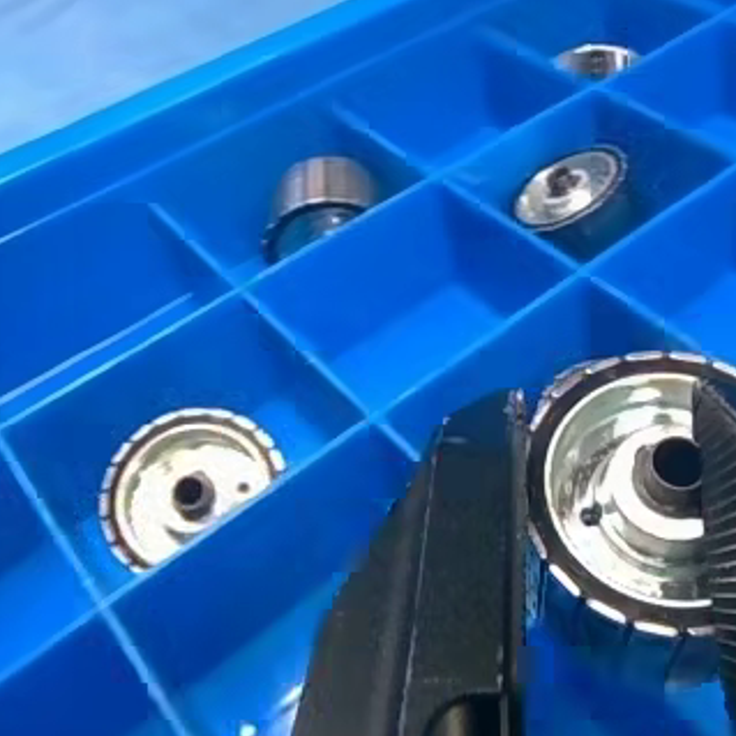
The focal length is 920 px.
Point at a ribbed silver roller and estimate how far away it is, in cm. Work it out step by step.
Pixel: (617, 457)
Edge pixels: (599, 658), (663, 353)
Span in the image = √((663 - 599)² + (658 - 353)²) = 312 px
True span ≈ 3.4 cm
Depth = focal length · true span / span in the image = 920 · 3.4 / 312 = 10.0 cm
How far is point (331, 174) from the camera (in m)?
0.229
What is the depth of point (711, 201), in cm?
22.0
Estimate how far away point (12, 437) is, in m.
0.174
